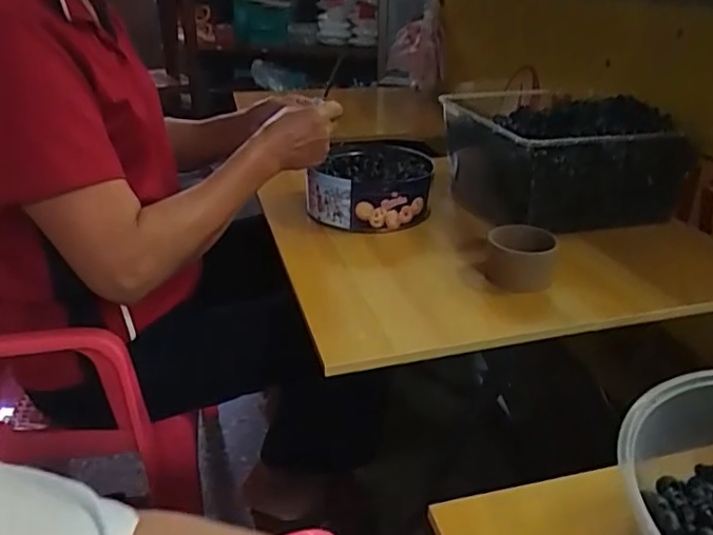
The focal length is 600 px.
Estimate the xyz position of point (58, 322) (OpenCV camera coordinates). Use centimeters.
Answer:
(-37.3, 6.9, 75.0)

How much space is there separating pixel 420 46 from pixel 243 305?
1.630m

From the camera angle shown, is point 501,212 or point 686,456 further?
point 501,212

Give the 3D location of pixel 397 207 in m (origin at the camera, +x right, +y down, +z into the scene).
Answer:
(0.059, -0.087, 0.874)

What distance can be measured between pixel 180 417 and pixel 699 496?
2.239 feet

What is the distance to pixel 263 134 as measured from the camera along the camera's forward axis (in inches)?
30.33

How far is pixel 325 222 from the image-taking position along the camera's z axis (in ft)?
2.978

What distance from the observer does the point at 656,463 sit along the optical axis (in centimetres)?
46.6

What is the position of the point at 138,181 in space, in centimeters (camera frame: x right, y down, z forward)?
(-28.6, -11.3, 78.7)

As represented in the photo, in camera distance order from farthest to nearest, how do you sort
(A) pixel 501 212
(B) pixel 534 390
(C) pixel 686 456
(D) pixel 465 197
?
(B) pixel 534 390 → (D) pixel 465 197 → (A) pixel 501 212 → (C) pixel 686 456

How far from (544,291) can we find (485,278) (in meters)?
0.075

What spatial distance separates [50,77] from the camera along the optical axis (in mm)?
612

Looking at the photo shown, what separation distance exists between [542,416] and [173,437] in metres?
0.677

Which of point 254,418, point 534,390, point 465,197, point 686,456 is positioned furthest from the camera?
point 254,418

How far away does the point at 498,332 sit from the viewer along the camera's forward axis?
2.080ft

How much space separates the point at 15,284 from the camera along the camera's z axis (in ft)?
2.374

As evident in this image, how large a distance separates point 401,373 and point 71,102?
0.787m

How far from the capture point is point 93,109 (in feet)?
2.209

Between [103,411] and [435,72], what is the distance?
1.648 m

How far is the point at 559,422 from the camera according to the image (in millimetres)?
1136

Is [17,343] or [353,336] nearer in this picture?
[353,336]

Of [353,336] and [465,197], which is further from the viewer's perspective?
[465,197]

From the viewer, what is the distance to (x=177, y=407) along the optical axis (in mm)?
844
